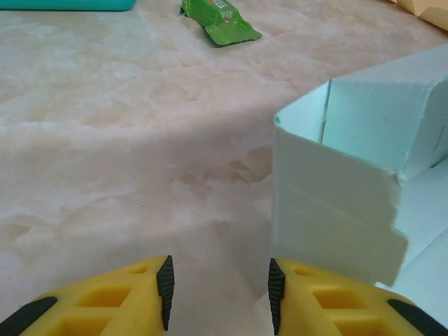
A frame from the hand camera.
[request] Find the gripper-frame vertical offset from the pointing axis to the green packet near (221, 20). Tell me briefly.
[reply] It's 8.6 cm up.
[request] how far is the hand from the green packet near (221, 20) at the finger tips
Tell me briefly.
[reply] That's about 25.7 cm.
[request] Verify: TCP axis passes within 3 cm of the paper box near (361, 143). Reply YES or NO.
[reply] NO
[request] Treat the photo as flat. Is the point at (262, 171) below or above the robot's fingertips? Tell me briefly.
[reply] The point at (262, 171) appears above the robot's fingertips in the photo.
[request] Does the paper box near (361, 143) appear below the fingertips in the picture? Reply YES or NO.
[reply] NO.
